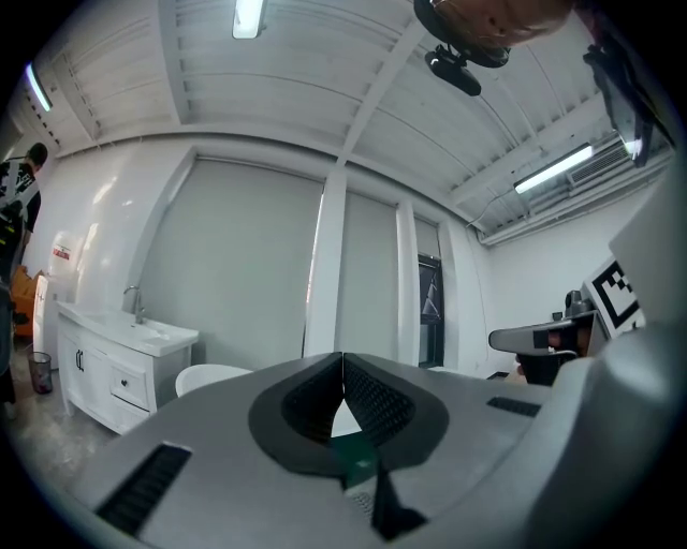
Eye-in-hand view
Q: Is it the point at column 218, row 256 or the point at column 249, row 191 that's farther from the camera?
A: point at column 249, row 191
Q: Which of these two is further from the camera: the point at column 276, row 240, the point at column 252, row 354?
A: point at column 276, row 240
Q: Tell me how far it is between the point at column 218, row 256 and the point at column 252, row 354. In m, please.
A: 0.85
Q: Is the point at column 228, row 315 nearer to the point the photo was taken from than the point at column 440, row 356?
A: Yes
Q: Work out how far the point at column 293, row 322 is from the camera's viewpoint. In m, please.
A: 1.30
